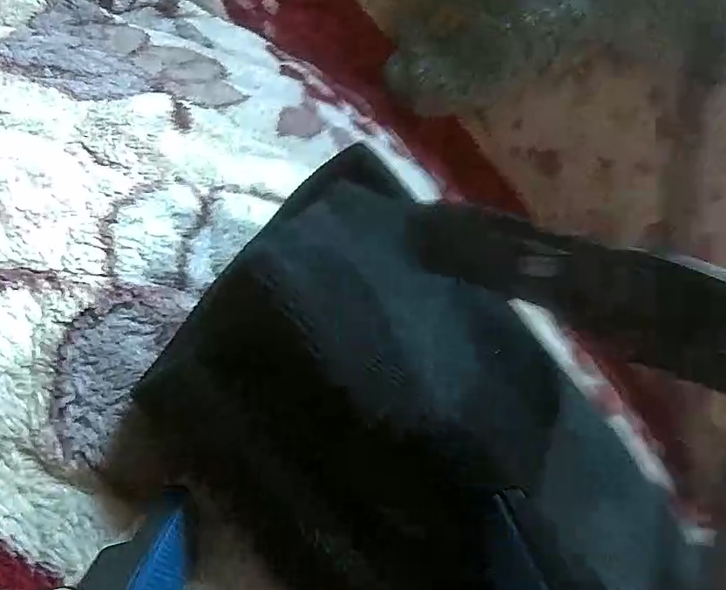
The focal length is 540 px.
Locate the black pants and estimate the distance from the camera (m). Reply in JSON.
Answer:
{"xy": [349, 394], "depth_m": 0.116}

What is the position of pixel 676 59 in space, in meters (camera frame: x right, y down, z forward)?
(0.286, -0.226, 0.401)

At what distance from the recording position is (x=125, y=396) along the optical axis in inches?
4.72

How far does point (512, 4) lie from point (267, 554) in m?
0.415

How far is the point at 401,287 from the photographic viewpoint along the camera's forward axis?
14.3 cm

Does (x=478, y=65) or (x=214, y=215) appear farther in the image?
(x=478, y=65)

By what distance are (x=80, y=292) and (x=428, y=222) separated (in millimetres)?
93

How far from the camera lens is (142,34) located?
0.820ft

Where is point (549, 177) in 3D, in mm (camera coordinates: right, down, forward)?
(156, -102, 428)

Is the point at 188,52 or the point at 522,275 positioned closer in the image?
the point at 522,275

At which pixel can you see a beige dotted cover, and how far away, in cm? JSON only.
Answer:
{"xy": [593, 149], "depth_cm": 42.1}

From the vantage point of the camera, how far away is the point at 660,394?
44.5 centimetres

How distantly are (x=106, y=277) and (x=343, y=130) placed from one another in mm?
193

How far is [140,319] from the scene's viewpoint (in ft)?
0.446

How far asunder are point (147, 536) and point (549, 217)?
0.413 metres

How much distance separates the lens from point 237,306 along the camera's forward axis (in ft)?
0.380

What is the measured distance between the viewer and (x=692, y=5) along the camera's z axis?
376 millimetres

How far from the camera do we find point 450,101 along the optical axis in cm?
39.3

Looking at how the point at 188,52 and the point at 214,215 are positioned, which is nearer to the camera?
the point at 214,215
